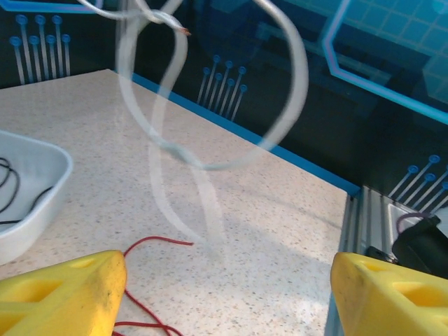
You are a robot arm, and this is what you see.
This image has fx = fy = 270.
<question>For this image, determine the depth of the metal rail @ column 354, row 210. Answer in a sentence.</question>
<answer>The metal rail @ column 354, row 210 lies at roughly 579 mm from the camera.</answer>
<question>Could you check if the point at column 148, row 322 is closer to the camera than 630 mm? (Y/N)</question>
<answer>Y.</answer>
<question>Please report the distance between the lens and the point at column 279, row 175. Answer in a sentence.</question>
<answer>The point at column 279, row 175 lies at roughly 580 mm from the camera.</answer>
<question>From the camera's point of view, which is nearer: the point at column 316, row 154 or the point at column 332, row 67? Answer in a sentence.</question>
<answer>Of the point at column 316, row 154 and the point at column 332, row 67, the camera is closer to the point at column 332, row 67.</answer>
